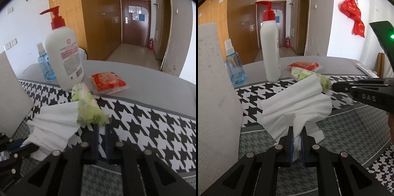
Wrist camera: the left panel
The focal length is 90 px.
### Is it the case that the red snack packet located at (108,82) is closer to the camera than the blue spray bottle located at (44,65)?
yes

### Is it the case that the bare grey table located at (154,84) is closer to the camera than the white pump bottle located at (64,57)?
no

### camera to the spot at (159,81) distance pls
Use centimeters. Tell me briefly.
The spot at (159,81) appears at a camera distance of 21.3 cm.

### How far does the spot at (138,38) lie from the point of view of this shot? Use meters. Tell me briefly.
The camera sees the spot at (138,38) at a depth of 2.603 m.

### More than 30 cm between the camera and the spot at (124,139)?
no

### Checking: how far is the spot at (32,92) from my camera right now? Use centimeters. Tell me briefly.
The distance from the camera to the spot at (32,92) is 24.1 cm.

